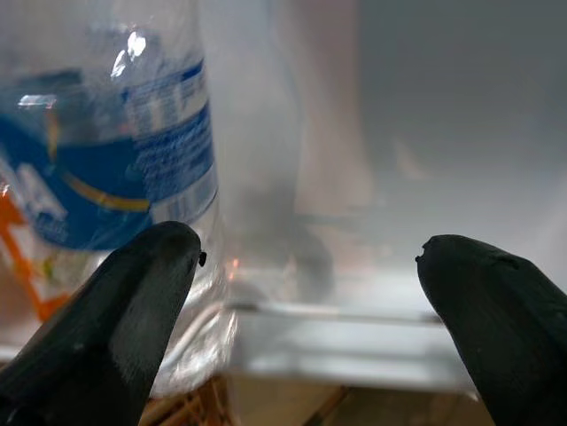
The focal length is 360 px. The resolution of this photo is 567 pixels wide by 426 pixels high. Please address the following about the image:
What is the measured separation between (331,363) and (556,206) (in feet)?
0.420

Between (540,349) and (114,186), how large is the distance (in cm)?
10.3

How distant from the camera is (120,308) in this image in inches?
2.40

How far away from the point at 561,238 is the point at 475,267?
12.6 cm

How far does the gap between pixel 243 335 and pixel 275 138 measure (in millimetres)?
102

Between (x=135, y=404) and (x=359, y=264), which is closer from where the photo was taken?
(x=135, y=404)

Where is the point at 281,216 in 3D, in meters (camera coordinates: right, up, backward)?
(-0.001, -0.004, -0.190)

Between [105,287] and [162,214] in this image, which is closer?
[105,287]

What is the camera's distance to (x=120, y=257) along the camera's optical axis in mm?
72

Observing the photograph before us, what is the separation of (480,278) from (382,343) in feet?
0.395

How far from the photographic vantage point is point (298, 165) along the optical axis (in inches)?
6.96

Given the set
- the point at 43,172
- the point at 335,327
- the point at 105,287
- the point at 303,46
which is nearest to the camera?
the point at 105,287

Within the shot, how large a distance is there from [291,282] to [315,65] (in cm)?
11.5

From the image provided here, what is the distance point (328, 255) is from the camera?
0.661 feet

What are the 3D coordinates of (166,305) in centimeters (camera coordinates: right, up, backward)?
(-2.6, -2.2, -8.1)

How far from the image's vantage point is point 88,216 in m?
0.104

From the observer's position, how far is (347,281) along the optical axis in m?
0.203

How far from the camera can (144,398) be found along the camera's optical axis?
0.072m

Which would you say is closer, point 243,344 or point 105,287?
point 105,287

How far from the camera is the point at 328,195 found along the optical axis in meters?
0.185

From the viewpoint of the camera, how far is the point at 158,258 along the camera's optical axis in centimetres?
7.6

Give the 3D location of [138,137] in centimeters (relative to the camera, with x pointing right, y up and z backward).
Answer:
(-3.9, 1.9, -9.7)

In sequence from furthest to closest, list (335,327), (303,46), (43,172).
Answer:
1. (335,327)
2. (303,46)
3. (43,172)
